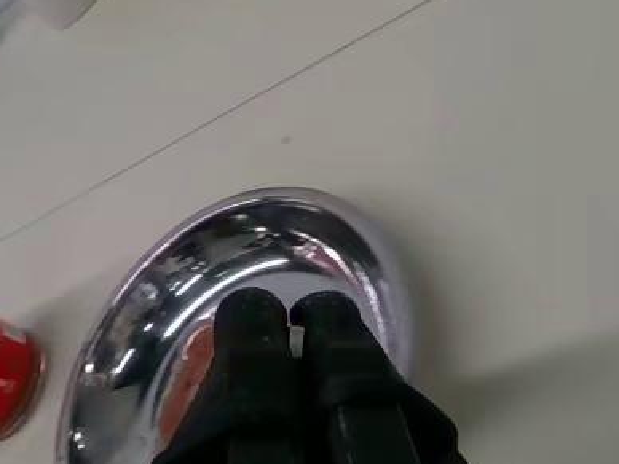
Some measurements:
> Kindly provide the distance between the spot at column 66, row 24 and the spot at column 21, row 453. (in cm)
39.5 cm
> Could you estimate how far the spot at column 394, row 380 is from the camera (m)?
0.073 m
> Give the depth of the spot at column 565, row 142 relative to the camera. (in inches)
8.2 in
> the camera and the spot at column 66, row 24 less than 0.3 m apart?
no
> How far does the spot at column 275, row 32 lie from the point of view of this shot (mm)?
343 mm
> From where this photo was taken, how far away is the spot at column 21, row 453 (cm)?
26.9 cm
